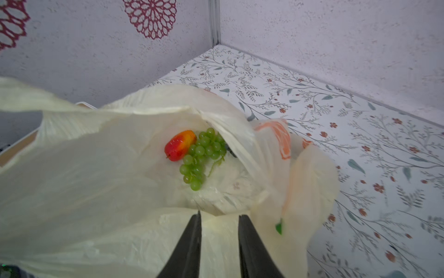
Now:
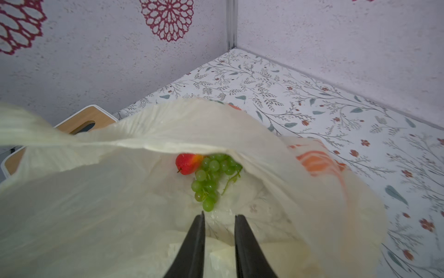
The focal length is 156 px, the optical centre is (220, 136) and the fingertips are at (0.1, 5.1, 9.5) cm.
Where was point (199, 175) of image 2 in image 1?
[186, 159]
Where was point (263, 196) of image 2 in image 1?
[244, 175]
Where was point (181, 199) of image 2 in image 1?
[171, 182]
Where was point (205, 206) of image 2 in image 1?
[192, 186]
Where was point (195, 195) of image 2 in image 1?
[184, 178]
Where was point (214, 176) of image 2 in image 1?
[200, 160]
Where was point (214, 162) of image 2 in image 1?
[200, 148]
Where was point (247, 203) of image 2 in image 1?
[230, 182]
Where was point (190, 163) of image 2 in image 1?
[178, 149]
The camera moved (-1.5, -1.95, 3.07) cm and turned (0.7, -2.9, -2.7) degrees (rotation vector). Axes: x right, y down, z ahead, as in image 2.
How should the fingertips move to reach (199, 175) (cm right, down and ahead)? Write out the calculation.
In image 1: (186, 159)
Lens distortion: small, but non-square pixels can throw off triangulation
Depth ~ 26.1 cm
Right of the camera ~ -3.5 cm
Down from the camera ~ 6.1 cm
From the fingertips = (right, down, depth) - fingertips = (-3.5, 6.1, 26.1) - (0.1, 5.1, 9.5) = (-3.6, 1.0, 16.6) cm
Between the fingers? no
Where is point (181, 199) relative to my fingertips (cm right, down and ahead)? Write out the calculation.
In image 1: (171, 182)
Lens distortion: small, but non-square pixels can throw off triangulation
Depth ~ 27.2 cm
Right of the camera ~ -6.7 cm
Down from the camera ~ 10.3 cm
From the fingertips = (right, down, depth) - fingertips = (-6.7, 10.3, 27.2) - (0.1, 5.1, 9.5) = (-6.8, 5.2, 17.7) cm
Between the fingers? no
